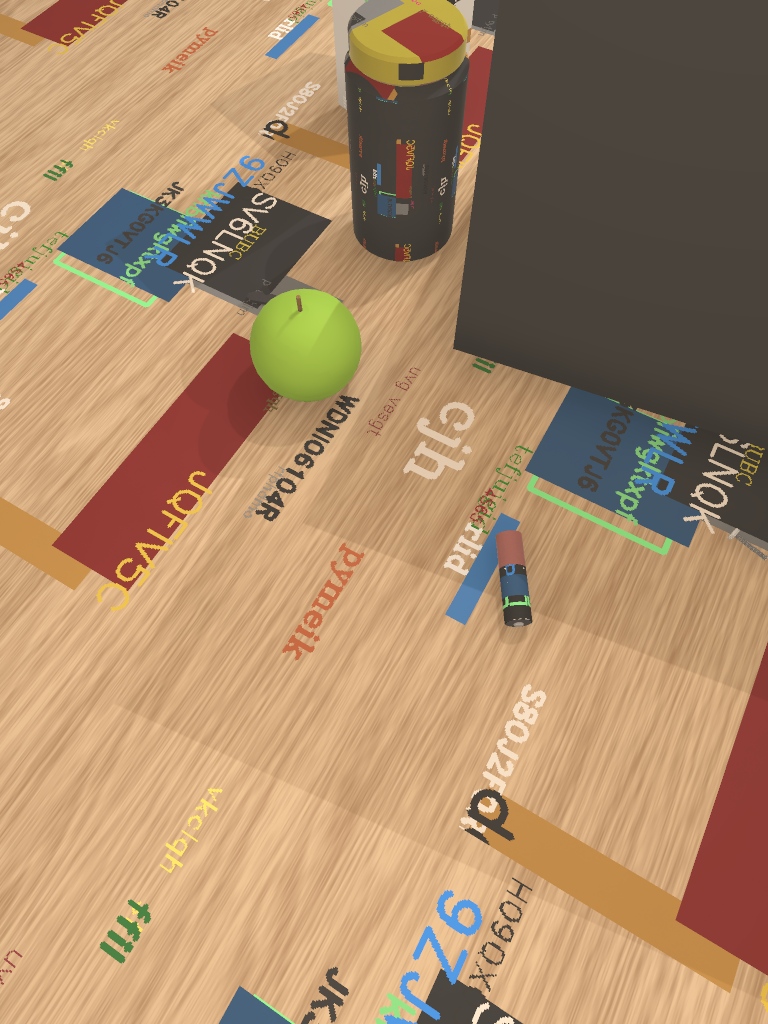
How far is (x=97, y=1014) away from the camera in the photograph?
11.23 inches

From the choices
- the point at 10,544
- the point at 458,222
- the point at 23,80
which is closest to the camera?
the point at 10,544

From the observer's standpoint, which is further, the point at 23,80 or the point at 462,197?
the point at 23,80

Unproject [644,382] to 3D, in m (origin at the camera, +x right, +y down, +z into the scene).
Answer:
(0.153, -0.076, 0.398)

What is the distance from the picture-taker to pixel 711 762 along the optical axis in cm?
32.8

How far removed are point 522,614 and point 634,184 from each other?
0.675ft

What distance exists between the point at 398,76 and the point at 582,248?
0.135 meters

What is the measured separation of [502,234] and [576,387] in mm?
116

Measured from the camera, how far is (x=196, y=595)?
1.202 ft

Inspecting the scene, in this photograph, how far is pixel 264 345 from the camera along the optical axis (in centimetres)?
37.8

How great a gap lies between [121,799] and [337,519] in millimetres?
177

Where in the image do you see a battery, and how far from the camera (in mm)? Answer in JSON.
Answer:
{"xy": [513, 579], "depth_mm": 355}

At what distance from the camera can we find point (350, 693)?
1.126 ft

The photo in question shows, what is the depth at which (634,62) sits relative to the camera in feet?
0.846

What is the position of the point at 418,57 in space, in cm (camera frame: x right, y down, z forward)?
(1.8, -23.4, 34.9)

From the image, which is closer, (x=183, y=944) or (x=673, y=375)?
(x=183, y=944)

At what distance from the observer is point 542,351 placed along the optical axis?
409 mm

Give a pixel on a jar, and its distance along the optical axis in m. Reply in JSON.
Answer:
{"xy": [405, 123], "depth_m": 0.376}

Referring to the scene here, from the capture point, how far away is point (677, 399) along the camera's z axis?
0.399 meters
